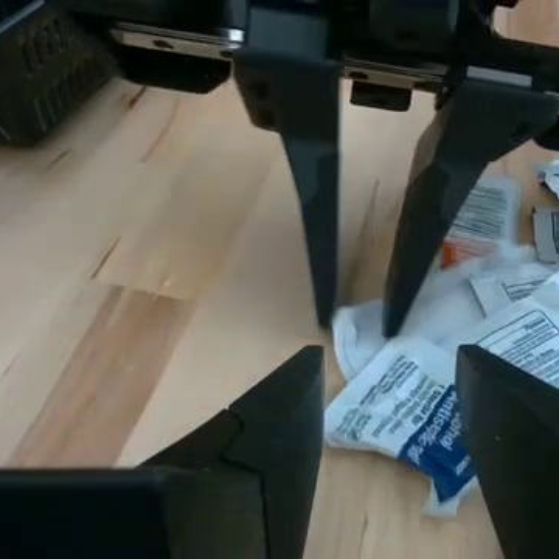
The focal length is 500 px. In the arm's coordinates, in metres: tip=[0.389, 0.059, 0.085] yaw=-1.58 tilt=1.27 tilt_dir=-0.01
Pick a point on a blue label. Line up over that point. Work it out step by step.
Blue label: pixel (432, 451)
Going straight down, the gripper lands at: (384, 459)
Gap right in the image ≈ 0.013 m
Gap up in the image ≈ 0.001 m
Image right, in the arm's axes = (cos(yaw), sin(yaw)) = (cos(-1.58), sin(-1.58)) = (-0.009, -1.000)
Image up, in the arm's axes = (-sin(yaw), cos(yaw)) = (1.000, -0.009)
Move = gap right × image right + gap up × image up = 0.013 × (-0.009, -1.000) + 0.001 × (1.000, -0.009) = (0.001, -0.013) m
New position = tip + move = (0.389, 0.059) + (0.001, -0.013) = (0.390, 0.046) m
Length of the move = √(0.001² + (-0.013)²) = 0.013 m
Lined up to begin with (within 0.02 m)? 0.013 < 0.02, so yes
